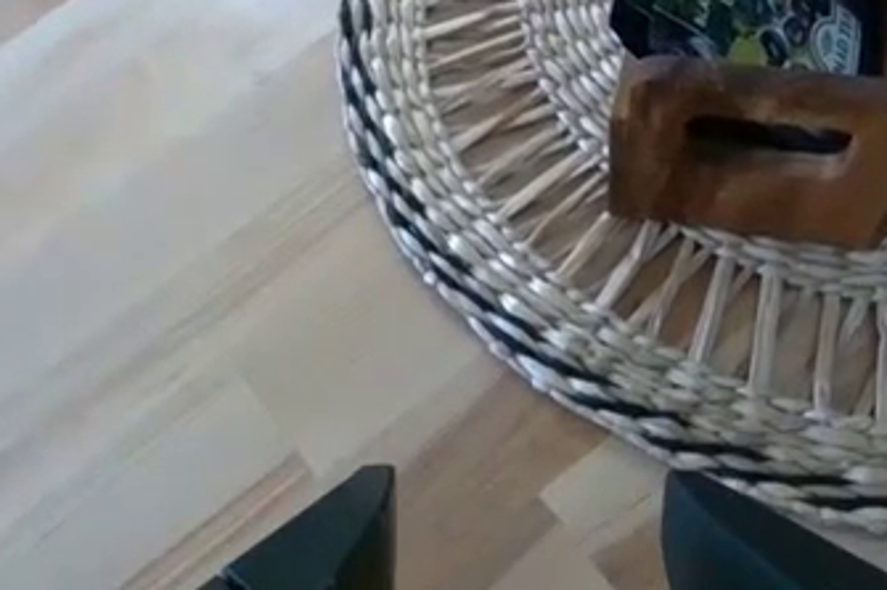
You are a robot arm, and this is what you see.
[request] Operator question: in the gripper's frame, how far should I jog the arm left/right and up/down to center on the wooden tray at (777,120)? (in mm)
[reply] right by 66 millimetres / up by 40 millimetres
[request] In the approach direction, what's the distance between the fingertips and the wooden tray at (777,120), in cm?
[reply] 12.4 centimetres
